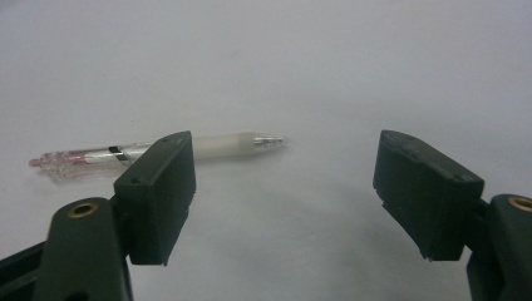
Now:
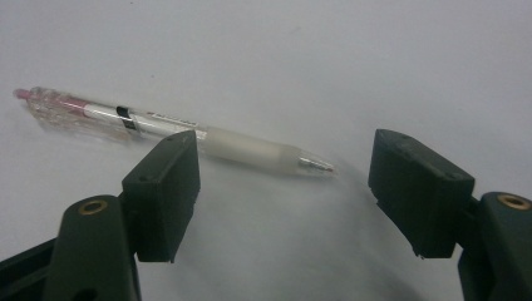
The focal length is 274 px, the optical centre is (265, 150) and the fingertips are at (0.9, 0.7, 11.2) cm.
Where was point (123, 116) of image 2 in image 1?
[115, 152]
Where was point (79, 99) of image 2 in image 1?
[79, 152]
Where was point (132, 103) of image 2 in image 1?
[119, 143]
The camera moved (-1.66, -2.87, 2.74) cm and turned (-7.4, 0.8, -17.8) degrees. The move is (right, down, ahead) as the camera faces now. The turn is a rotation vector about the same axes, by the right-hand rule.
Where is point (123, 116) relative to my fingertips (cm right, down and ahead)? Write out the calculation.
In image 1: (115, 152)
Lens distortion: small
Corrected for the turn = (115, 152) rotated by (7.4, -0.8, 17.8) degrees = (120, 69)
Parallax in y = 69 - 116 = -47 px
Pixels from centre = 69 - 150 = -81 px
Depth = (focal length * move down - pixels from centre * move ahead) / parallax = (274 * (-2.87) - (-81) * 2.74) / (-47) = (-786.38 - (-221.94)) / (-47) = -564.44 / (-47) = 12.0 cm
Right of the camera = (x - centre x) * depth / focal length = (123 - 265) * 12.0 / 274 = -6.2 cm
Down from the camera = (y - centre y) * depth / focal length = (116 - 150) * 12.0 / 274 = -1.5 cm
From the fingertips = (right, down, depth) - fingertips = (-6.2, -1.5, 12.0) - (0.9, 0.7, 11.2) = (-7.1, -2.2, 0.8) cm
If I closed now, would that point be between the fingertips? no
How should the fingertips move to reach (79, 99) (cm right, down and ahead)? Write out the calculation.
In image 1: (79, 152)
Lens distortion: small
Corrected for the turn = (79, 152) rotated by (7.4, -0.8, 17.8) degrees = (84, 57)
Parallax in y = 57 - 99 = -42 px
Pixels from centre = 57 - 150 = -93 px
Depth = (focal length * move down - pixels from centre * move ahead) / parallax = (274 * (-2.87) - (-93) * 2.74) / (-42) = (-786.38 - (-254.82)) / (-42) = -531.56 / (-42) = 12.7 cm
Right of the camera = (x - centre x) * depth / focal length = (79 - 265) * 12.7 / 274 = -8.6 cm
Down from the camera = (y - centre y) * depth / focal length = (99 - 150) * 12.7 / 274 = -2.4 cm
From the fingertips = (right, down, depth) - fingertips = (-8.6, -2.4, 12.7) - (0.9, 0.7, 11.2) = (-9.5, -3.1, 1.5) cm
If I closed now, would that point be between the fingertips? no
